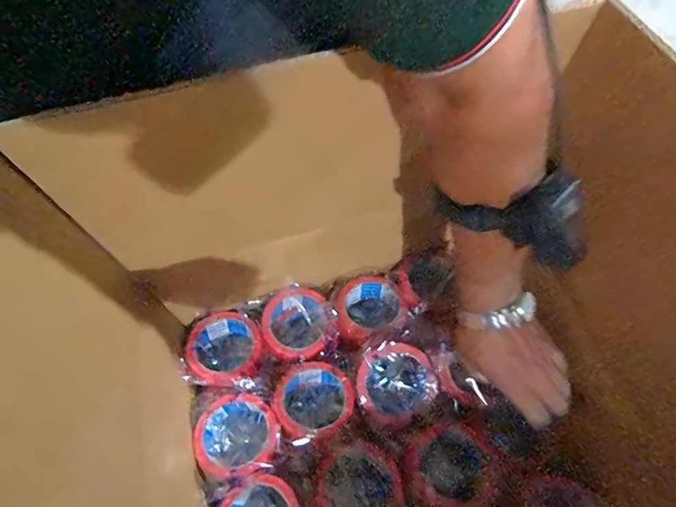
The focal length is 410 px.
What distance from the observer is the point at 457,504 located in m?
0.440

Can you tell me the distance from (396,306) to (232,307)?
234mm

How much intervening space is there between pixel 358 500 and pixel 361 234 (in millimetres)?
330

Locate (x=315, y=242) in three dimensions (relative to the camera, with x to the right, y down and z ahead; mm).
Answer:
(-31, -12, 564)

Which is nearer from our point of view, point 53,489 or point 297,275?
point 53,489

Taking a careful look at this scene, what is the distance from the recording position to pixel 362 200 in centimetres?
55.9

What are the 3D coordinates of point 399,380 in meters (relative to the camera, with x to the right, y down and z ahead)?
(0.077, 0.159, 0.498)

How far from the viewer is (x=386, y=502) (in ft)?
1.476

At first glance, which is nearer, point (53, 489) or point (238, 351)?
point (53, 489)

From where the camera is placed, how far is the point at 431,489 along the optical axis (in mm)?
450

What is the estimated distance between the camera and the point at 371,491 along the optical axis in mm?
454

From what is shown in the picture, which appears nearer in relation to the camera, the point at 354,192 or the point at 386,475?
the point at 386,475

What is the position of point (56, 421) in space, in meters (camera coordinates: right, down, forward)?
(-0.237, 0.142, 0.331)

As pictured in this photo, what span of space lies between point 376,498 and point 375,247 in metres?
0.313

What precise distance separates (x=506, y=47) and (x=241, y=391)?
44.2 cm

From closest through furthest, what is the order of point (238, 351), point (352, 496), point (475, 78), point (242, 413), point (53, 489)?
point (475, 78) → point (53, 489) → point (352, 496) → point (242, 413) → point (238, 351)

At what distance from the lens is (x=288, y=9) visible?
0.816 feet

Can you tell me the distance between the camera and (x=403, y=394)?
49.2cm

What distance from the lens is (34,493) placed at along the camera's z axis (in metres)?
0.278

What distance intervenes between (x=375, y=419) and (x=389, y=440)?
0.093 ft

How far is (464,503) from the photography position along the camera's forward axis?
439 millimetres

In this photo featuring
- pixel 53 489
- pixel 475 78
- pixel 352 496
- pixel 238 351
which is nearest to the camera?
pixel 475 78

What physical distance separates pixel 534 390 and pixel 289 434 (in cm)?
27.3
